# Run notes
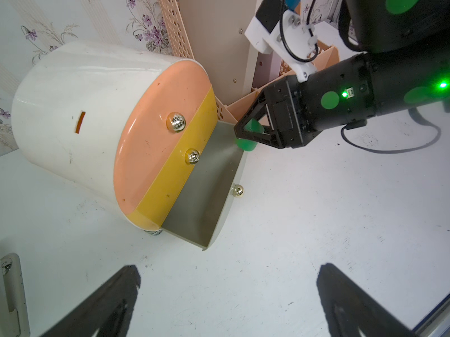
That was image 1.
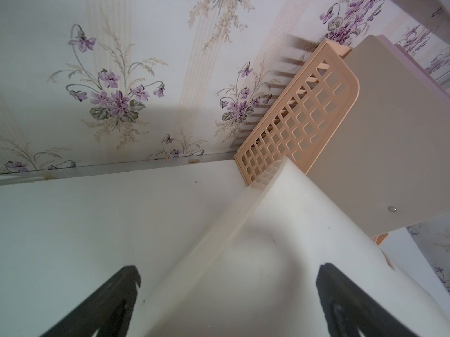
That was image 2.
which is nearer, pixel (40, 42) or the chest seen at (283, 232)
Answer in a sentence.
Of the chest seen at (283, 232) and pixel (40, 42), the one nearer the lens is the chest seen at (283, 232).
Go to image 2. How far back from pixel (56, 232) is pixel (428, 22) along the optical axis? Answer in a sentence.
Behind pixel (56, 232), at a greater camera distance, sits pixel (428, 22), by 3.8 inches.
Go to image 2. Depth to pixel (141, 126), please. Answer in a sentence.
From the lens, pixel (141, 126) is about 12.5 inches away.
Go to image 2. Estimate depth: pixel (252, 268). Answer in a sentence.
Along the camera's viewing axis, pixel (252, 268) is 4.1 inches out.
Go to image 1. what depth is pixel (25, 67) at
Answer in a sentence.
Relative to the camera, pixel (25, 67) sits at a depth of 16.6 inches.
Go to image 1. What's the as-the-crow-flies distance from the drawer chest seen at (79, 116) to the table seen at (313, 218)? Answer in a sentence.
The estimated distance from the table seen at (313, 218) to the drawer chest seen at (79, 116) is 15.6 inches.
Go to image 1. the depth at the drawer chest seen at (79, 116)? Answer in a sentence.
The depth at the drawer chest seen at (79, 116) is 7.9 inches.
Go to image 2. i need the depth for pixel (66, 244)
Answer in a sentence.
Pixel (66, 244) sits 10.4 inches from the camera.
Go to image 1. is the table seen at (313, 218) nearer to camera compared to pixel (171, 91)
no
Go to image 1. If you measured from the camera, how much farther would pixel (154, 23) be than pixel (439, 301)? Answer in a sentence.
Measured from the camera, pixel (154, 23) sits behind pixel (439, 301) by 6.9 inches.
